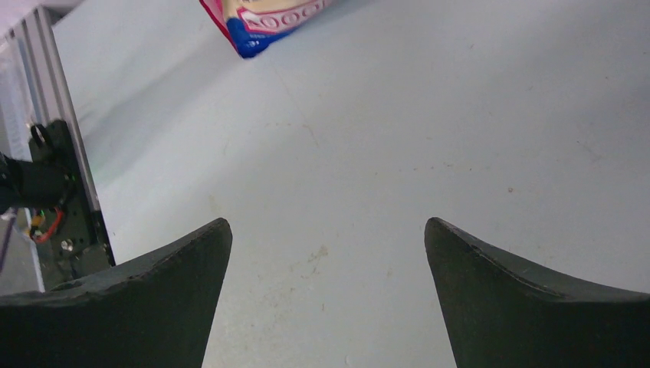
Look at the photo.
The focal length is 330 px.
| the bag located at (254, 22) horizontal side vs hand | left |
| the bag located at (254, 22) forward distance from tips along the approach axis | 25.8 cm |
